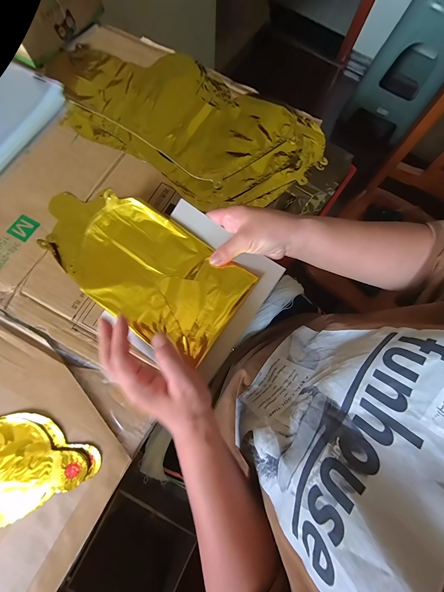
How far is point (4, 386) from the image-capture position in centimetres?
29.6

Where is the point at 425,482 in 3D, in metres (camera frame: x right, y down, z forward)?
(0.128, 0.117, 0.154)

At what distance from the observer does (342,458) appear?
18.2cm

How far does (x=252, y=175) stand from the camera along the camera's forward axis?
0.390 metres

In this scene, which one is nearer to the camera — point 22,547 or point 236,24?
point 22,547

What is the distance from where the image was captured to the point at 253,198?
380mm

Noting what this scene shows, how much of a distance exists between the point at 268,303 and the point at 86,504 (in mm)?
416

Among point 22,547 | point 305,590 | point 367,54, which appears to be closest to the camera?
point 305,590

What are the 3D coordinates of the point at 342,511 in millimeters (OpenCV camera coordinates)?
(77, 139, 157)

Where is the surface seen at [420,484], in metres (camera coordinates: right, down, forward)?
(0.126, 0.119, 0.155)

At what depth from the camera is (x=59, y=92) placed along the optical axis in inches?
15.59

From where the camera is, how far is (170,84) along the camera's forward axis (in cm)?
42.6

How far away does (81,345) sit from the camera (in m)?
0.314

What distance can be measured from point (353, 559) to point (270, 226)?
10.59 inches

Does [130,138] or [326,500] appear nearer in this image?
[326,500]

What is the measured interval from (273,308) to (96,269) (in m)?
0.345

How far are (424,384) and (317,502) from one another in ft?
0.376

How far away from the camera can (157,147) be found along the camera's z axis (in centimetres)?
38.7

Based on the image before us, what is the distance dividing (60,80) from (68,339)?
431 millimetres

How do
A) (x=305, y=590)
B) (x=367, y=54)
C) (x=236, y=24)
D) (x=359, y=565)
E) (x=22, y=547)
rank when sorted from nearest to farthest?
(x=359, y=565) < (x=305, y=590) < (x=22, y=547) < (x=236, y=24) < (x=367, y=54)

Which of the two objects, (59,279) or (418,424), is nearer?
(418,424)

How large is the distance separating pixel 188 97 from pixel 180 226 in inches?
10.41

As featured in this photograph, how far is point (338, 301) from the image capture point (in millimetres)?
579
